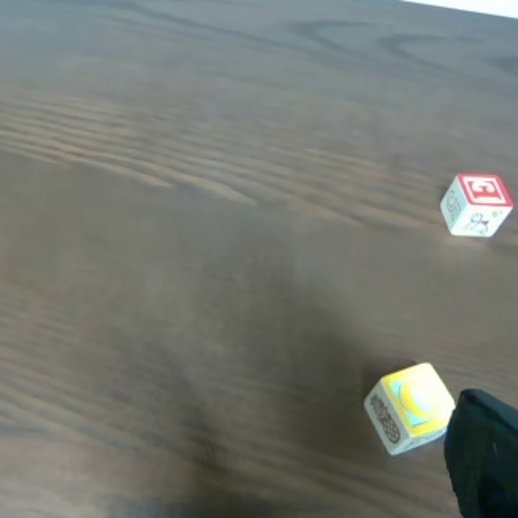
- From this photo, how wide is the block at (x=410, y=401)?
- approx. 4 centimeters
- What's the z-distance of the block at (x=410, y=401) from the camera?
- approx. 24 centimeters
